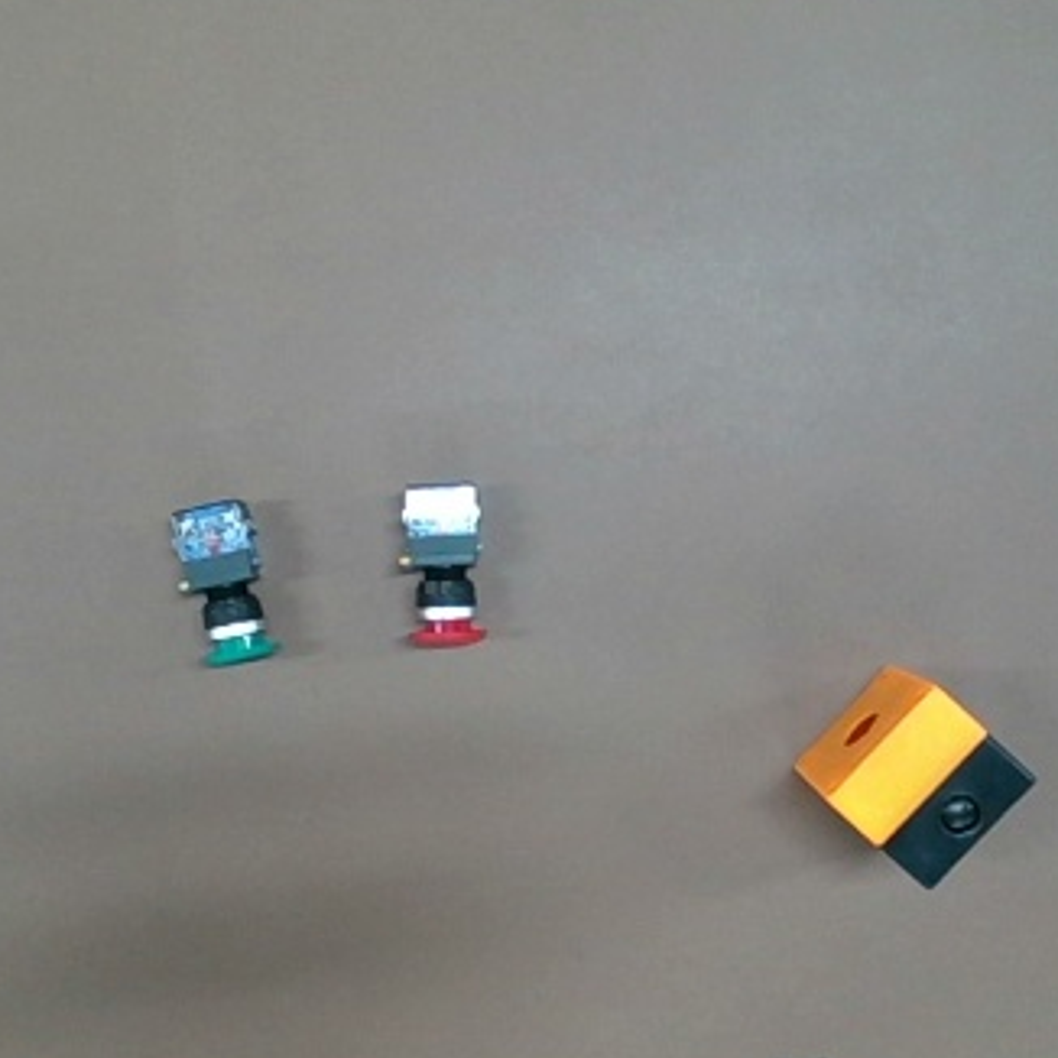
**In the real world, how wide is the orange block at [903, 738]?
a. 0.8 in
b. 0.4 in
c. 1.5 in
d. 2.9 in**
d

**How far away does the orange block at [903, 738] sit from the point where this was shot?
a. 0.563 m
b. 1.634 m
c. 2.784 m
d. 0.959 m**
a

